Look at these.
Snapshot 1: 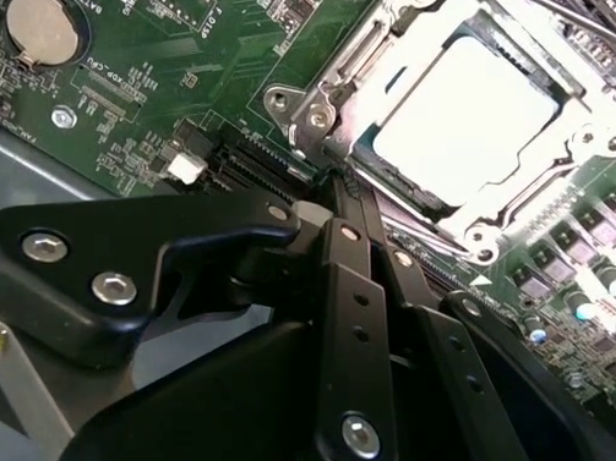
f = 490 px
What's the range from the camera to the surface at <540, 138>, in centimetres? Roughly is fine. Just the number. 15
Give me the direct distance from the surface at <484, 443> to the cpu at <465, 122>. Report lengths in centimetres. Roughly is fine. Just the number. 10
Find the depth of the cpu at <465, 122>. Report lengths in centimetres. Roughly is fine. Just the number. 15
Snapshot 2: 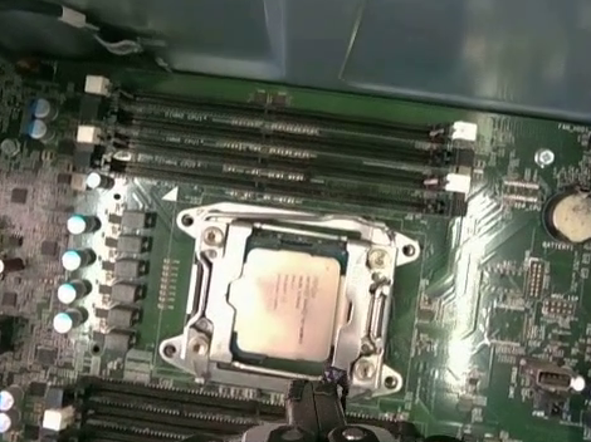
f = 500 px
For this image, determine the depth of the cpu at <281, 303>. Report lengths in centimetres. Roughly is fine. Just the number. 21
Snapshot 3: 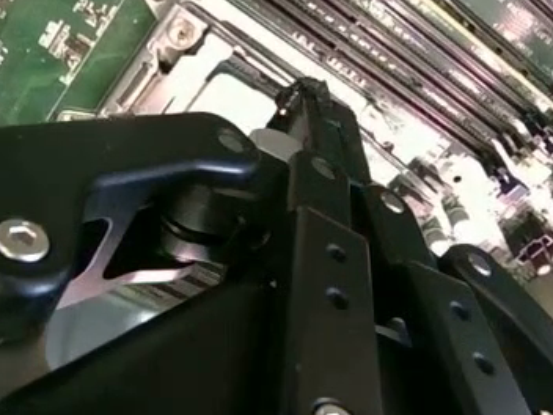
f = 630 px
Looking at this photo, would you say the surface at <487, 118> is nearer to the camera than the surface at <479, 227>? yes
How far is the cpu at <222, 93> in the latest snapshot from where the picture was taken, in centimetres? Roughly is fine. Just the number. 20
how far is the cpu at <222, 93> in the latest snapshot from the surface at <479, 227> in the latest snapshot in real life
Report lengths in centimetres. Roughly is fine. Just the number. 12
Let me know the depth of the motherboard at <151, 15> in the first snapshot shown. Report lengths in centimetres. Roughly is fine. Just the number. 14
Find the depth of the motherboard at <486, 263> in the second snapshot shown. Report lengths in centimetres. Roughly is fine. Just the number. 21
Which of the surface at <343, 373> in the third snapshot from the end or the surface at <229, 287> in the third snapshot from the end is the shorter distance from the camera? surface at <343, 373> in the third snapshot from the end
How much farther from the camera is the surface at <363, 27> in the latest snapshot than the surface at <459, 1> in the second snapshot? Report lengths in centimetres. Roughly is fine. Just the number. 7
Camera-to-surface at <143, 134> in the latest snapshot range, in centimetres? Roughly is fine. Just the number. 11
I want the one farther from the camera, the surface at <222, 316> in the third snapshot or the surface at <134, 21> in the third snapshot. surface at <134, 21> in the third snapshot
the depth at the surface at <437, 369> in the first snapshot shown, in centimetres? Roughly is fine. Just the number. 9
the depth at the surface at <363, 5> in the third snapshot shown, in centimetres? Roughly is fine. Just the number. 19
